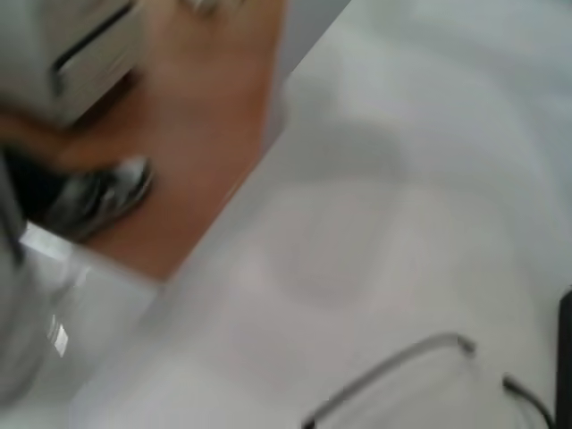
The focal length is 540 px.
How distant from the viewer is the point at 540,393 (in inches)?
13.15

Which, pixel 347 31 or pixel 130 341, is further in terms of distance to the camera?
pixel 347 31

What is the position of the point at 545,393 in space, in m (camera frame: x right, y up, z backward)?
(0.155, -0.109, -0.335)

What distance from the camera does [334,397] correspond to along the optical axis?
29.9 cm

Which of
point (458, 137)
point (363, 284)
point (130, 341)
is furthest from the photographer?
point (458, 137)

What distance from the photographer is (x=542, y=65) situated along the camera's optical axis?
556 millimetres

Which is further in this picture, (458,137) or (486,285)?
(458,137)

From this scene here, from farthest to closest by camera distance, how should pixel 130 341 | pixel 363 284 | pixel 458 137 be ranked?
pixel 458 137, pixel 363 284, pixel 130 341

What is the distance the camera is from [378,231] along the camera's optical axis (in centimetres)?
37.3

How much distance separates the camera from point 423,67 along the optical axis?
0.51 m

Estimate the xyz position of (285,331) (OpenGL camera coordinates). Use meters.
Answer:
(-0.004, -0.067, -0.313)

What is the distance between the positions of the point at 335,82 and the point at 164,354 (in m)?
0.27

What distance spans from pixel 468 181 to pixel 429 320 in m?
0.13

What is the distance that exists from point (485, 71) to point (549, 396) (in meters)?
0.31

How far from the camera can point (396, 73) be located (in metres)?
0.49

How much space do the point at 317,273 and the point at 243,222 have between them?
0.06m

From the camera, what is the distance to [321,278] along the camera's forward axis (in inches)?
13.36

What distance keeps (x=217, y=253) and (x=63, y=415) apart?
119 mm

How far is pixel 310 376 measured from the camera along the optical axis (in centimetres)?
30.2

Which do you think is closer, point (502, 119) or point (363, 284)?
point (363, 284)

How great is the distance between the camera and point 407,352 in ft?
1.06

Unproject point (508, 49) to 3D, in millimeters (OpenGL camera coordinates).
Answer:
(221, 170, -559)

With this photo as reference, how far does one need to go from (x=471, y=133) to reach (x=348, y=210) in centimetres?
15.3
